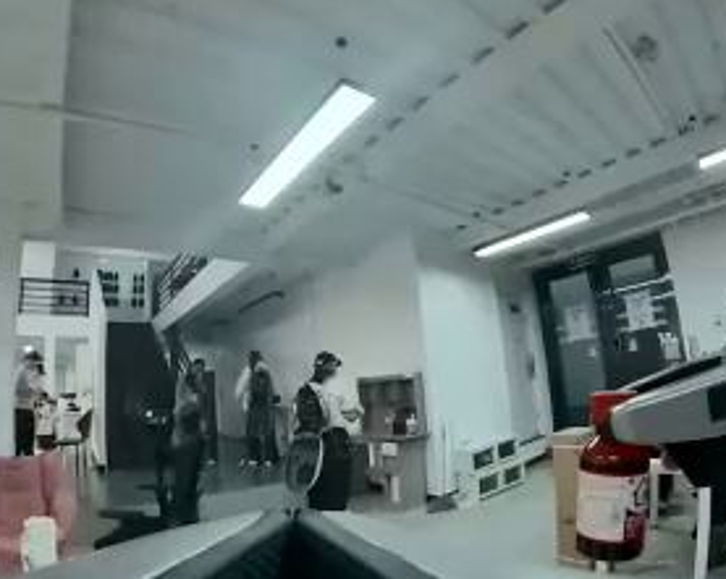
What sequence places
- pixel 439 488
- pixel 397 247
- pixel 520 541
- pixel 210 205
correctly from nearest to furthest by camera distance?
pixel 520 541 → pixel 210 205 → pixel 439 488 → pixel 397 247

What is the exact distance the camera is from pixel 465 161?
3.172 meters

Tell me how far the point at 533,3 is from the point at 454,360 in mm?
3301

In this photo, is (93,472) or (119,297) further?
(119,297)

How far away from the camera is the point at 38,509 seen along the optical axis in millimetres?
1794

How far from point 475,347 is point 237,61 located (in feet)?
12.292

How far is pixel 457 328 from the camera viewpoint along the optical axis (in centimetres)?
437.1

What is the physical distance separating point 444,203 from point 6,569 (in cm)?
437.7

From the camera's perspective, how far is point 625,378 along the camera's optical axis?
477.5cm

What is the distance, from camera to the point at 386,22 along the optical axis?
180.5 cm

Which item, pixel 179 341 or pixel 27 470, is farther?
pixel 179 341

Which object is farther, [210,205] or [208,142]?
[210,205]

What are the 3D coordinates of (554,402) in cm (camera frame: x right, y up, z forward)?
(275.8, -156.0, 542.0)

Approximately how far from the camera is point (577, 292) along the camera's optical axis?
5332 mm

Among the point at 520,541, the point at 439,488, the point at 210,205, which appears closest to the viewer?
the point at 520,541

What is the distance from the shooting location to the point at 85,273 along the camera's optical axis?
6.326m

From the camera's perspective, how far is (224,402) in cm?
542.5

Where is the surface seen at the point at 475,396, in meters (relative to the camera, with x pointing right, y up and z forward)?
(1.264, -1.171, 4.315)

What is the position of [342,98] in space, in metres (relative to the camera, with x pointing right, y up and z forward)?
(-0.076, 0.878, 1.738)

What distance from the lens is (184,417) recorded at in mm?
1968

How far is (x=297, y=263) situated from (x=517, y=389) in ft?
10.586

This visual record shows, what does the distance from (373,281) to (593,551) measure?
14.251 ft

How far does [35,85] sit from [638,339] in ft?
20.920
